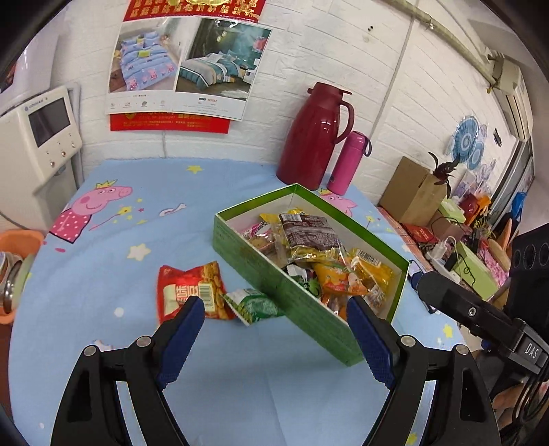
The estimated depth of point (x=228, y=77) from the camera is 40.3 centimetres.
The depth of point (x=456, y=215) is 78.7 centimetres.
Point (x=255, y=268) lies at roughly 27.5 centimetres from the camera.
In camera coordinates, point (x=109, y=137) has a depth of 41.8 centimetres.
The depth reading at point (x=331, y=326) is 22.6 centimetres.
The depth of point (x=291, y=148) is 52.4 centimetres.
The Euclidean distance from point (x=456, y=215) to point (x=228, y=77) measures 115.2 centimetres.
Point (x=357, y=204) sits 59.6 centimetres from the camera.
